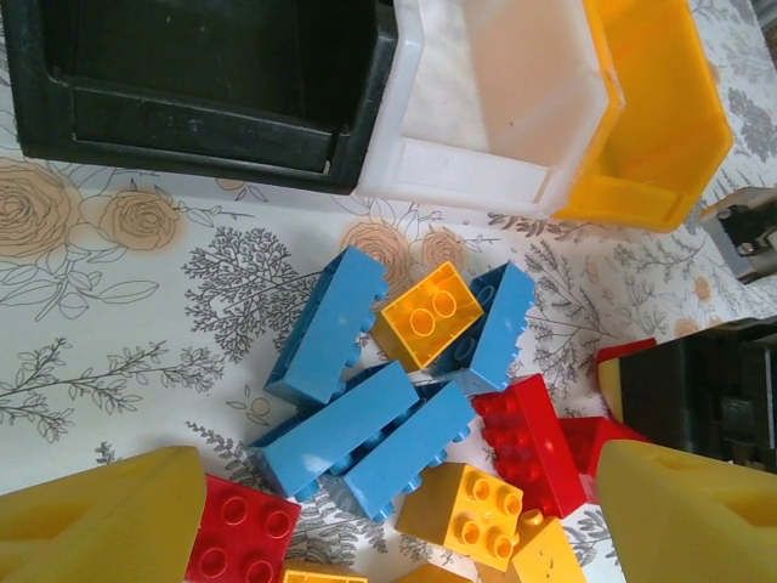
right or left: where does the black bin at pixel (244, 90) have to go to get to the orange-yellow brick at pixel (419, 324)?
=> right
Is the gripper opening of 0.05 m wide enough to fit around the orange-yellow brick at pixel (419, 324)?
=> yes
what move in the camera's directions, left/right, up/down and forward/back, gets the blue brick at pixel (322, 346) to where the black bin at pixel (244, 90) is? In metres, please. Positive means left and down and forward.
=> +0.044, -0.117, +0.045
In the image, going from the orange-yellow brick at pixel (419, 324) to the black bin at pixel (244, 90), is the direction up or down?
=> up
